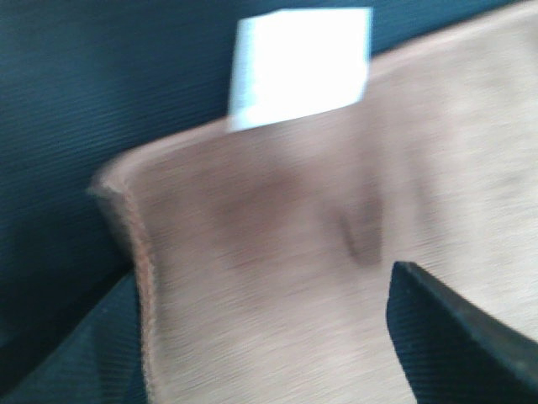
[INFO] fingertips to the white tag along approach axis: 2.7 cm
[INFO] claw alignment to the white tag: 1.1 cm right / 6.3 cm up
